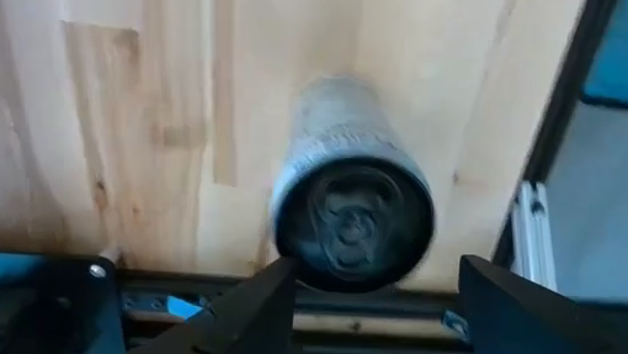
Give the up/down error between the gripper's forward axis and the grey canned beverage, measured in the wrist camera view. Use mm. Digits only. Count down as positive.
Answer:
-12
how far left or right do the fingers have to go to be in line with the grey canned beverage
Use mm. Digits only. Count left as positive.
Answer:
+8
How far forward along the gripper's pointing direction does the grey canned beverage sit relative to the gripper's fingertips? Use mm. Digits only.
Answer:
25
